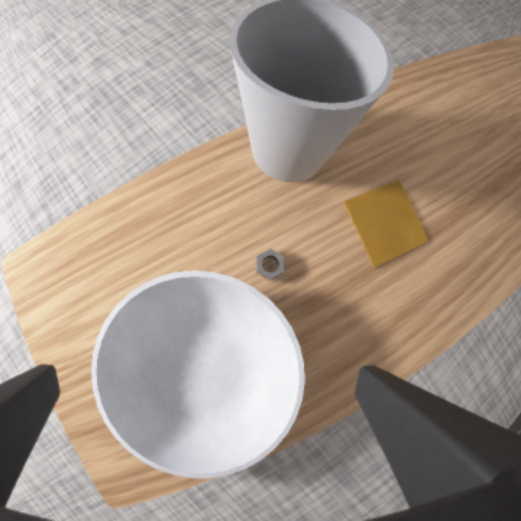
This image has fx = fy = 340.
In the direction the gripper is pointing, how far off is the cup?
0.096 meters.
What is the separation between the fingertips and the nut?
0.116 meters.
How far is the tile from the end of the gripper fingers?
0.167 meters.
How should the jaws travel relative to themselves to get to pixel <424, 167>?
Right: 0.159 meters, up: 0.084 meters and forward: 0.125 meters.
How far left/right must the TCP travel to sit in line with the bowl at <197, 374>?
Left: 0.006 meters.
